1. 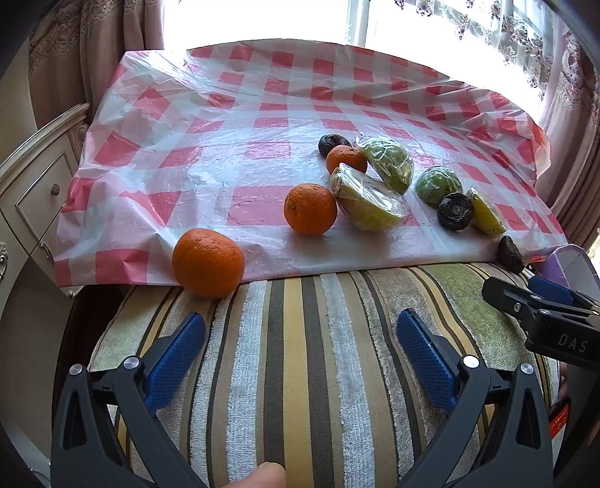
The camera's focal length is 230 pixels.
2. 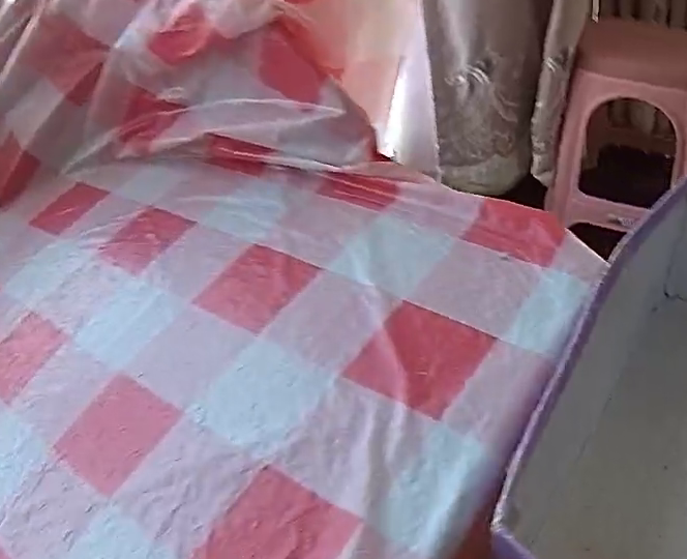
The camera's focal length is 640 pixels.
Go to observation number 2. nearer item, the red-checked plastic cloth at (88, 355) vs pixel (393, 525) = pixel (393, 525)
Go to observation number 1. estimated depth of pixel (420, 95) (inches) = 19.4
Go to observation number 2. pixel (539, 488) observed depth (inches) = 11.5
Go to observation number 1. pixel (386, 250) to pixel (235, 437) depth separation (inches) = 3.9
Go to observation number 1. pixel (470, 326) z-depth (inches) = 4.0
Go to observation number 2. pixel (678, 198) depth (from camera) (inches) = 14.5
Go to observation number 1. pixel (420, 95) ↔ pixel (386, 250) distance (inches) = 24.2
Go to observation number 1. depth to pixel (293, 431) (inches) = 2.8
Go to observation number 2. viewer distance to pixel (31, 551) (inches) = 10.2
